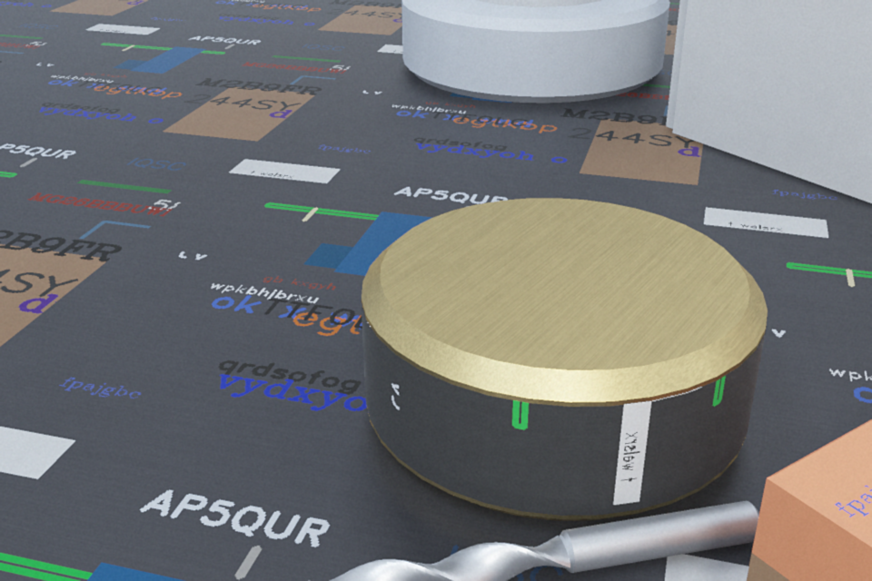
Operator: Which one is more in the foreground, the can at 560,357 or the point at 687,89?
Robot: can at 560,357
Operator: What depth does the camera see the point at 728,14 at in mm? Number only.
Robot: 349
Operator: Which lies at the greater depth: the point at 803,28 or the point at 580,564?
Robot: point at 803,28
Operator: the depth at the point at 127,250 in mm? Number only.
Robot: 299
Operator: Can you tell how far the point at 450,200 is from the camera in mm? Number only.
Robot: 331
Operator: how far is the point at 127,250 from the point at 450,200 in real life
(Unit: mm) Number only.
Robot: 104
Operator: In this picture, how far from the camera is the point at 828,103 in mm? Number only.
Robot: 328
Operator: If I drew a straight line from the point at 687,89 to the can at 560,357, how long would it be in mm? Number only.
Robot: 223
